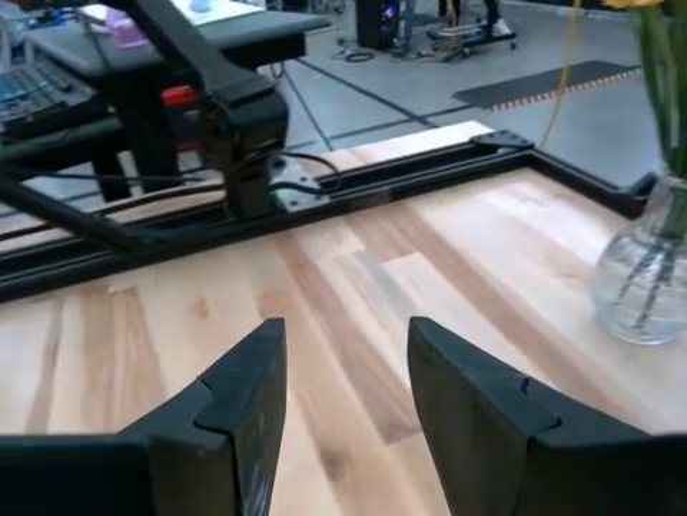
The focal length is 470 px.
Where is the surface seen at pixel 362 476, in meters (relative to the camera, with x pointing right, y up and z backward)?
(0.012, -0.138, -0.293)

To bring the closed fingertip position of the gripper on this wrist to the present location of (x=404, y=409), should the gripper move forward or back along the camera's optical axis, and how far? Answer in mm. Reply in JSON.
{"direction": "forward", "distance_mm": 224}

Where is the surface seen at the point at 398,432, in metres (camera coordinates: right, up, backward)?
(0.037, -0.119, -0.319)

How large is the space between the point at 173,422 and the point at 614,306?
386mm

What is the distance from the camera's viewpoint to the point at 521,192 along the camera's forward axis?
0.585 meters

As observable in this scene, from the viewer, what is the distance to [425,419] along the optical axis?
9.3 centimetres

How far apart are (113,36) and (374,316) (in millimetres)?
672

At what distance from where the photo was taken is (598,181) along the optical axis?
564 mm

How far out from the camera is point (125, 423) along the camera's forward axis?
32.9 centimetres

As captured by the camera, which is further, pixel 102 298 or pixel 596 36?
pixel 596 36

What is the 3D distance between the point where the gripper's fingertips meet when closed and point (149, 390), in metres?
0.301

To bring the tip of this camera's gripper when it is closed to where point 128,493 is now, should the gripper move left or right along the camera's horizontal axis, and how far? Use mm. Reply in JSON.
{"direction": "left", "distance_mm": 18}

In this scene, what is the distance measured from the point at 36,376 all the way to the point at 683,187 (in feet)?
1.642

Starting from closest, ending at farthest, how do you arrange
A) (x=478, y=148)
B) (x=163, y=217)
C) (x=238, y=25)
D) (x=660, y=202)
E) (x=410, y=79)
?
1. (x=660, y=202)
2. (x=163, y=217)
3. (x=478, y=148)
4. (x=238, y=25)
5. (x=410, y=79)

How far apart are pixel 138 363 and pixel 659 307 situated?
405mm

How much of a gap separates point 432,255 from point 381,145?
284 millimetres

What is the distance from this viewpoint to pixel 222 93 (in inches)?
17.44

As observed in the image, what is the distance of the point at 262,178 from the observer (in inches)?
19.91

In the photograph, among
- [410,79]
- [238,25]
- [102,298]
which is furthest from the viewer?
[410,79]

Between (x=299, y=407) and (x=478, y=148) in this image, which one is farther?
(x=478, y=148)

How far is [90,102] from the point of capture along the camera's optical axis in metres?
0.689

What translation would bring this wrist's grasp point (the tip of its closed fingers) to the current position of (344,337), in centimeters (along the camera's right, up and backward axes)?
(-0.2, -4.8, -28.5)

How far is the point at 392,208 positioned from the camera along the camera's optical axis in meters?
0.569

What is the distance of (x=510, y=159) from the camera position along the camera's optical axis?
630 millimetres

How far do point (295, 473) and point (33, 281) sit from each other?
0.351m

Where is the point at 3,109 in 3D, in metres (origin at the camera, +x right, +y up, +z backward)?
(-0.540, 0.235, -0.687)

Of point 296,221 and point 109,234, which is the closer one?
point 109,234
